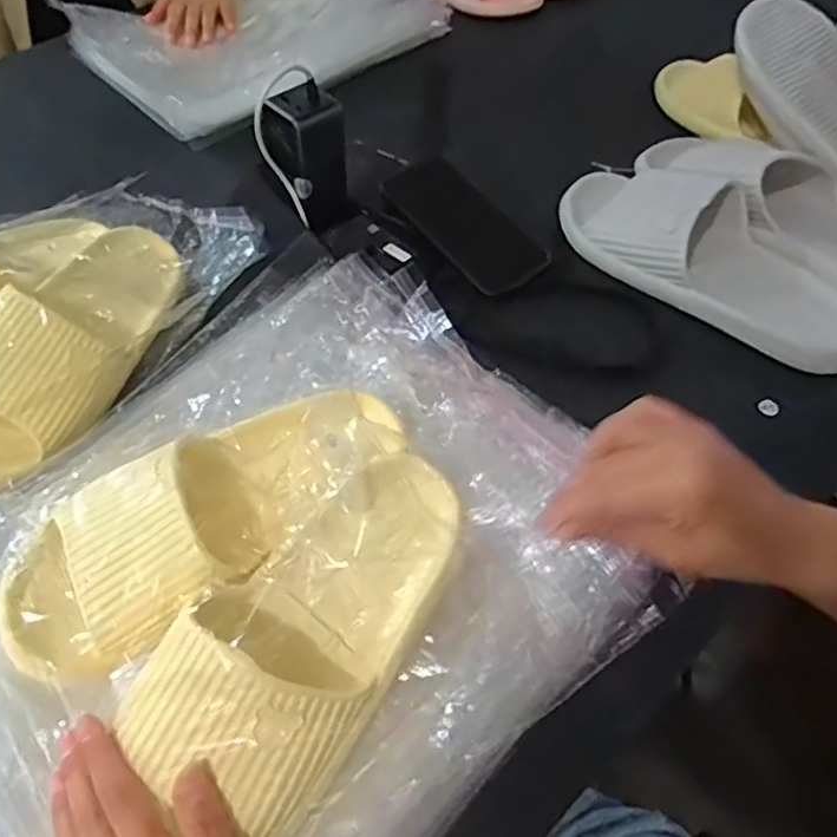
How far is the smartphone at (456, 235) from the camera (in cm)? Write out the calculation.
Edges: (405, 166), (525, 284)
Actual size parallel to the image plane ≈ 14.6 cm
Size in the image = √((525 - 405)² + (284 - 166)²) = 168 px
Focal length ≈ 680 px
Distance from the camera = focal length · actual size / size in the image = 680 · 14.6 / 168 = 59.1 cm
